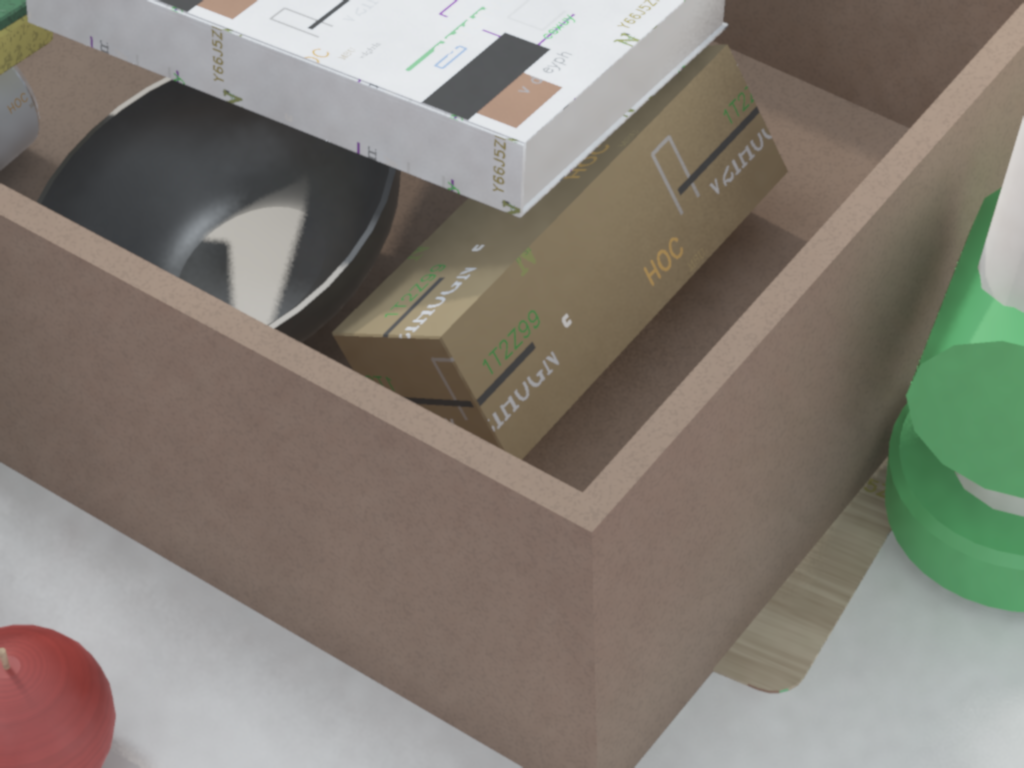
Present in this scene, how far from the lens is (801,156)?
4.418ft

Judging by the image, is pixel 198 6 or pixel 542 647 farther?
pixel 198 6

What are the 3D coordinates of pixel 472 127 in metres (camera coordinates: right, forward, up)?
(-0.015, 1.147, 0.100)

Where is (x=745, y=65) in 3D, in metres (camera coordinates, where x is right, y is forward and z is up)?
(0.111, 1.389, 0.151)

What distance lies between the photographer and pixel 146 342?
109.6 cm

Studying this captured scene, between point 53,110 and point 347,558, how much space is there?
0.371 m

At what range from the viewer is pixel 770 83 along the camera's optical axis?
4.527 ft

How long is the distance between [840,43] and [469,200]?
0.210 metres

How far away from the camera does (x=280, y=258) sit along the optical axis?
1285 mm

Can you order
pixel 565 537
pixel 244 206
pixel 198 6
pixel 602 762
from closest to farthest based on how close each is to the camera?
1. pixel 565 537
2. pixel 602 762
3. pixel 198 6
4. pixel 244 206

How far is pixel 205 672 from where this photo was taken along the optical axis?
1.167 metres

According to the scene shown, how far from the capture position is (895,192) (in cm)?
109.5

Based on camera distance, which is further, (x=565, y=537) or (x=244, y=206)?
(x=244, y=206)

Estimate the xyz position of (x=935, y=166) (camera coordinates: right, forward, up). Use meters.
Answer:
(0.162, 1.120, 0.083)

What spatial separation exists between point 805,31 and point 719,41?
2.18 inches

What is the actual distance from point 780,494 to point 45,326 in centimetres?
29.2

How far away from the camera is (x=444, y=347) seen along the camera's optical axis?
1158 millimetres

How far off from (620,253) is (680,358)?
0.221ft

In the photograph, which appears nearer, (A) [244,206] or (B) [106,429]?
(B) [106,429]

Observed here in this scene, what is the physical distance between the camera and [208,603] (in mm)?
1190

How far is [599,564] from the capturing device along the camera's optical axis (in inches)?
39.72

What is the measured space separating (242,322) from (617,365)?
250 mm

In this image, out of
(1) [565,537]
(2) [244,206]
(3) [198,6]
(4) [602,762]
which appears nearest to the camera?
(1) [565,537]
